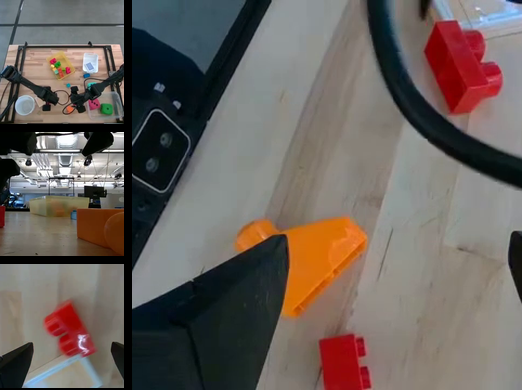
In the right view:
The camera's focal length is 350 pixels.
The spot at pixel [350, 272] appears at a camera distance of 23 cm.
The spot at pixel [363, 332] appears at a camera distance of 22 cm.
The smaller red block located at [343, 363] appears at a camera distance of 18 cm.
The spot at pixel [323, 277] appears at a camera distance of 20 cm.
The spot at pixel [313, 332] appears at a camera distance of 22 cm.
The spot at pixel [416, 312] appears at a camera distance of 22 cm.
